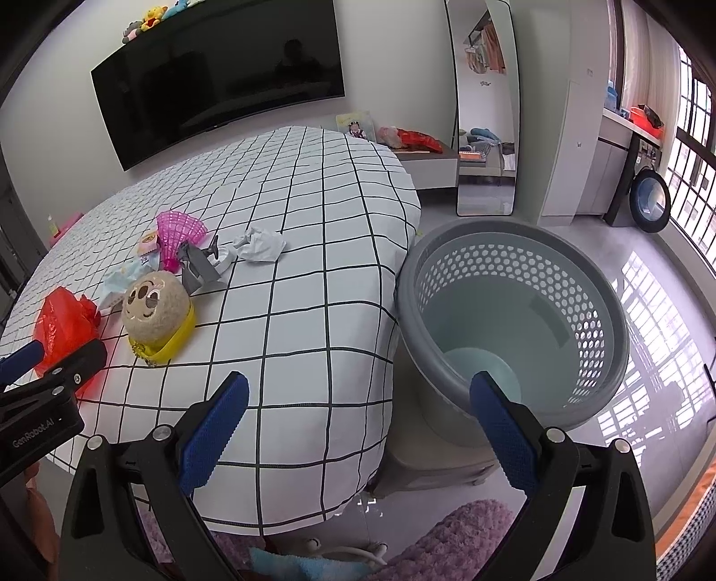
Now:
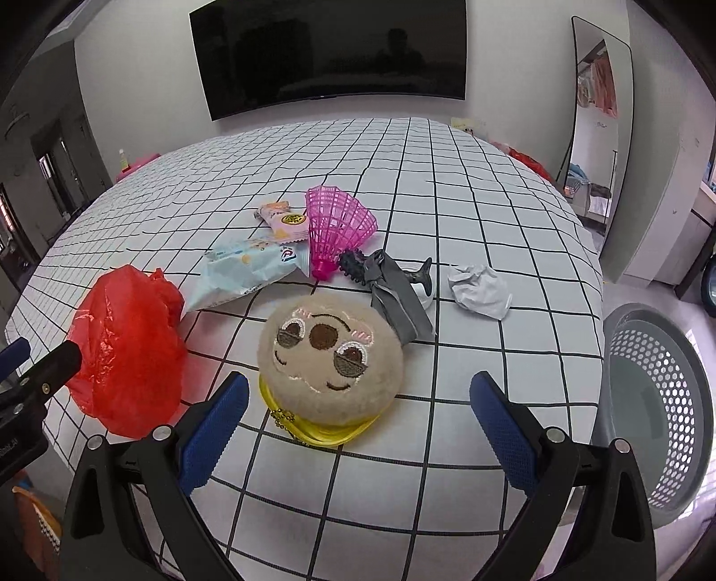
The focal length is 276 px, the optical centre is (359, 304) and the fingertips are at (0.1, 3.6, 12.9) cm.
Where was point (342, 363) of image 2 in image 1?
[149, 302]
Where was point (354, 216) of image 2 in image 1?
[184, 225]
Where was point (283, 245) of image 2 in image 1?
[142, 255]
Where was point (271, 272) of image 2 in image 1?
[137, 274]
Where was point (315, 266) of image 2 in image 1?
[165, 264]
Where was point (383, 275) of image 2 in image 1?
[187, 255]
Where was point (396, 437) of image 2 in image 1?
[195, 349]
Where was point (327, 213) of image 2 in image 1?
[166, 229]
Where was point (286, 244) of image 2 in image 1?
[143, 255]
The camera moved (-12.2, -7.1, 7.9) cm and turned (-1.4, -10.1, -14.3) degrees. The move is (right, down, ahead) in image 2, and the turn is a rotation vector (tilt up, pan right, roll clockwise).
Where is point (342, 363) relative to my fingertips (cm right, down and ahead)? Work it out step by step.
Same point in image 1: (149, 302)
Lens distortion: too large to triangulate
Depth by eye ≈ 12.1 cm
Right of the camera = (x - centre x) × depth / focal length = (342 - 359) × 12.1 / 276 = -0.7 cm
Down from the camera = (y - centre y) × depth / focal length = (363 - 304) × 12.1 / 276 = 2.6 cm
From the fingertips = (right, down, depth) - fingertips = (-0.7, 2.6, 12.1) - (0.1, 3.6, 12.9) = (-0.8, -1.0, -0.8) cm
Would the fingertips close on that exact spot? maybe
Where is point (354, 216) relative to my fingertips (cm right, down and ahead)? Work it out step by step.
Same point in image 1: (184, 225)
Lens distortion: too large to triangulate
Depth by eye ≈ 21.6 cm
Right of the camera ≈ -0.5 cm
Down from the camera ≈ -7.2 cm
From the fingertips = (right, down, depth) - fingertips = (-0.5, -7.2, 21.6) - (0.1, 3.6, 12.9) = (-0.6, -10.8, 8.7) cm
Would the fingertips close on that exact spot? no
